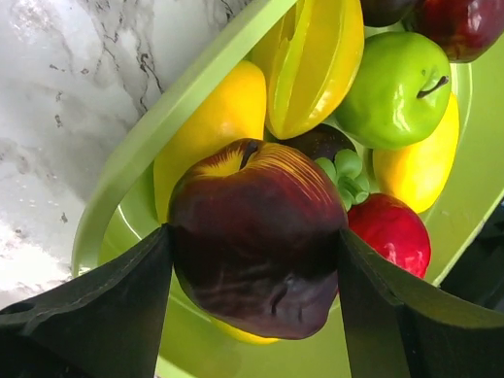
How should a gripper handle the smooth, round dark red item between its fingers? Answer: Hold it around its widest part with a gentle but steady grip so it doesn't slip or get dented.
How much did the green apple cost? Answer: I can't tell the price of the green apple from a photo.
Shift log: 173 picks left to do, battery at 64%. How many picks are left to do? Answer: There are 173 picks left to do.
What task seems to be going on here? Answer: The gripper seems to be picking up a piece of fruit from a green container or putting it in.
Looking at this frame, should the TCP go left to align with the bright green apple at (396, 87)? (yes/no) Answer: No.
